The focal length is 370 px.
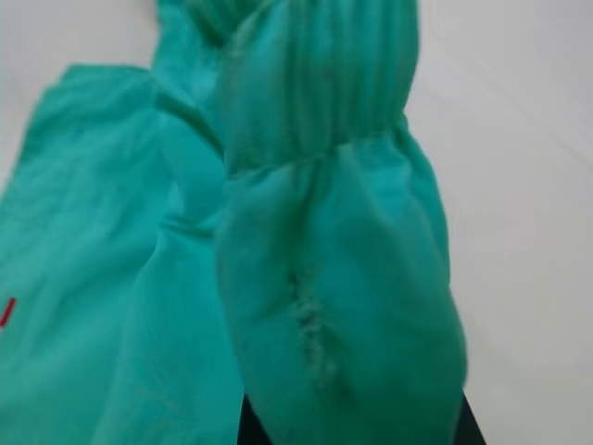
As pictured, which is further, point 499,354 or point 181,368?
point 499,354

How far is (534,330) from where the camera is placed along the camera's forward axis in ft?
0.65

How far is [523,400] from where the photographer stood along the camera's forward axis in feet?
0.60

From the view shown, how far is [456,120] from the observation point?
0.26 m

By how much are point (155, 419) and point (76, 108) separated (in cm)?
16.1

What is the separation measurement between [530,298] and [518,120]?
0.13m

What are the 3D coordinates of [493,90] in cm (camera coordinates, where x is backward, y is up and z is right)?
(-27.4, 10.0, 15.3)

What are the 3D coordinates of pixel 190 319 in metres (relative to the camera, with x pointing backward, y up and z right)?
(-0.140, -0.037, -0.039)

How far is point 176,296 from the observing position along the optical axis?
0.14 m

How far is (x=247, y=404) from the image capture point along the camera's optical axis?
0.07 metres

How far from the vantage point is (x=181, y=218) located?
0.514ft

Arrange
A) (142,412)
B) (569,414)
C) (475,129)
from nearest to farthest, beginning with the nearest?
(142,412)
(569,414)
(475,129)

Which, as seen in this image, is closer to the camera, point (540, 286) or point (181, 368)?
point (181, 368)

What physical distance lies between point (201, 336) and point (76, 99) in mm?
147

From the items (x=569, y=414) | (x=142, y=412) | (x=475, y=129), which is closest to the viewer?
(x=142, y=412)

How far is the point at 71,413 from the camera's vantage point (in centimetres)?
12.8

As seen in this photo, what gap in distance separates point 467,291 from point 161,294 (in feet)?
0.53

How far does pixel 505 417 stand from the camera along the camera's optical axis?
17.9 cm

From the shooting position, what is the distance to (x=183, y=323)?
139 millimetres

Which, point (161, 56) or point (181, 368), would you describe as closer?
point (181, 368)

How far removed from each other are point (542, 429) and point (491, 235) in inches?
4.06

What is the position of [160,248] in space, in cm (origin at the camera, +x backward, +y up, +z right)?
(-15.2, -1.1, -5.5)
